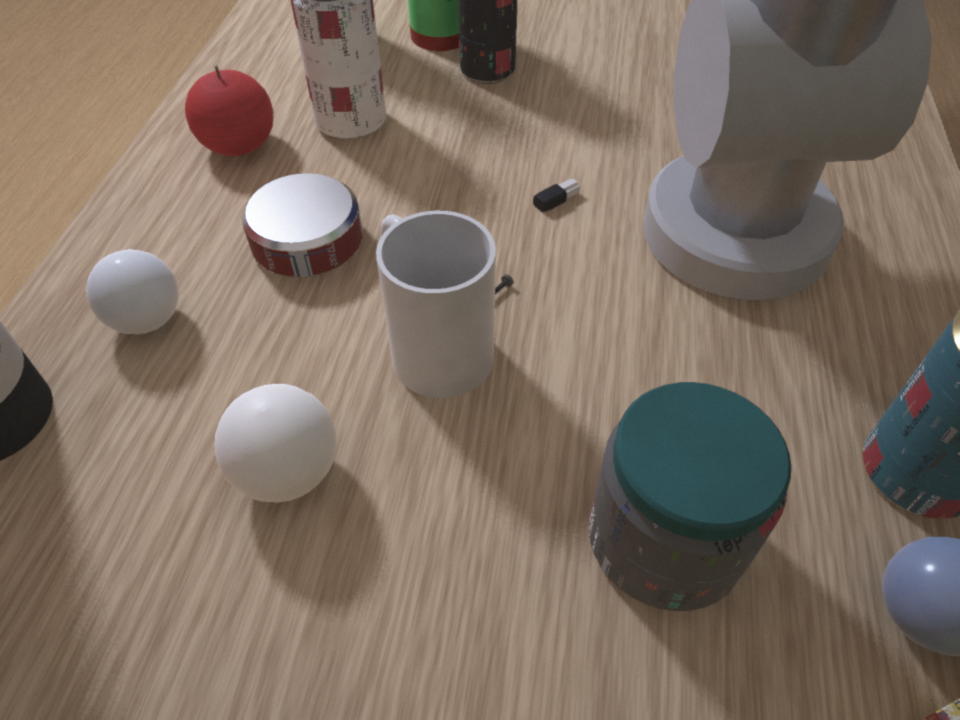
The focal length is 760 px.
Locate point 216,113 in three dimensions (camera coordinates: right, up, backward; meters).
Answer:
(-0.209, 0.195, -0.602)

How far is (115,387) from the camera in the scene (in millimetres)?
498

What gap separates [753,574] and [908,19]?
32.4cm

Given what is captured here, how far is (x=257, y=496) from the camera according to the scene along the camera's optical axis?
0.412m

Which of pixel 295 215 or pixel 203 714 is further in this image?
pixel 295 215

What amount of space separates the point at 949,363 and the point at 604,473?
17.6cm

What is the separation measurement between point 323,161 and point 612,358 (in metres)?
0.310

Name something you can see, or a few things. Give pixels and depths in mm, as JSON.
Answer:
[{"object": "plug", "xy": [555, 195], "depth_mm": 599}]

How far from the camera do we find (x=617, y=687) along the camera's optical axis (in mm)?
379

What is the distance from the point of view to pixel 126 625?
0.400 metres

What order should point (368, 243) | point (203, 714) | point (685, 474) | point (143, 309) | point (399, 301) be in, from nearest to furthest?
1. point (685, 474)
2. point (203, 714)
3. point (399, 301)
4. point (143, 309)
5. point (368, 243)

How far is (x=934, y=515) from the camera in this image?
429 millimetres

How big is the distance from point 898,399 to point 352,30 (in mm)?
462

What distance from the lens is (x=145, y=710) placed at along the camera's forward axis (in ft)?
1.226

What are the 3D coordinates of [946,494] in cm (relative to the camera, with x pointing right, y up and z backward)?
(25.3, -7.3, -41.2)

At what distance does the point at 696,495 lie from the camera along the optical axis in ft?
1.114

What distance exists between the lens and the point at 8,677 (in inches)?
15.11

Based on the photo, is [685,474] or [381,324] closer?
[685,474]
